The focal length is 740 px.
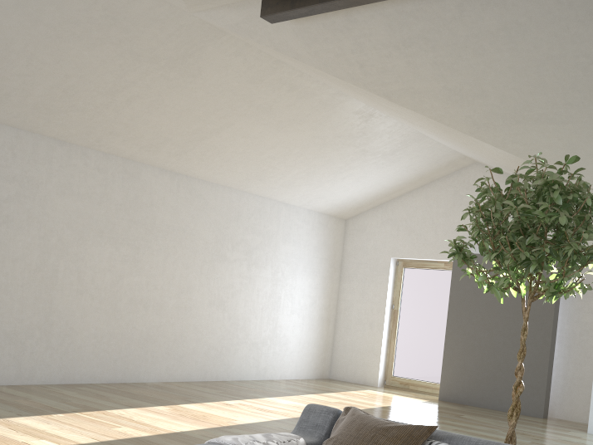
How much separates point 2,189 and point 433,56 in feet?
15.3

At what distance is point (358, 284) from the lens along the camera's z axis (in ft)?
41.0

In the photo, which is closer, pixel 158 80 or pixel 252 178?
pixel 158 80

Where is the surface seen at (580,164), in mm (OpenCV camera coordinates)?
(2609, -523, 6845)

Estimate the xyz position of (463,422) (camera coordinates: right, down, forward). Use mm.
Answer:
(2014, 2405, 8677)

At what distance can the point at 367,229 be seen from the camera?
41.2ft

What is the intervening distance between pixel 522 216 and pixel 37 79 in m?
5.55

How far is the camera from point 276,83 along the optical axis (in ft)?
27.1

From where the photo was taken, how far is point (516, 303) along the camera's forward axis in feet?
34.1

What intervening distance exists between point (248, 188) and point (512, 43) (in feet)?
18.3

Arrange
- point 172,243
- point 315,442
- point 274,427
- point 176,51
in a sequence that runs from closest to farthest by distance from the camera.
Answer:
point 315,442 → point 274,427 → point 176,51 → point 172,243

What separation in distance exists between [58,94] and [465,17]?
4136mm

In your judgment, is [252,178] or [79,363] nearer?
[79,363]

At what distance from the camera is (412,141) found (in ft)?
33.9

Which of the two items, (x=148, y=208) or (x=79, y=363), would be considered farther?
(x=148, y=208)

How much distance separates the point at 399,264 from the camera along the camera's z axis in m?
12.3

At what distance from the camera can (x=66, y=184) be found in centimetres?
853

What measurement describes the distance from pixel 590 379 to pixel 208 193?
5834mm

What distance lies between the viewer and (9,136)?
26.3ft

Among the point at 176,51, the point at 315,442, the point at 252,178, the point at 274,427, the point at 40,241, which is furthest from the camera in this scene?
the point at 252,178

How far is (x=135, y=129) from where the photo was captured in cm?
860

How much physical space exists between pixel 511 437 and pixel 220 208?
24.4 feet

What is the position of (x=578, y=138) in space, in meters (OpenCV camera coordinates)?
(2.45, -0.73, 6.52)
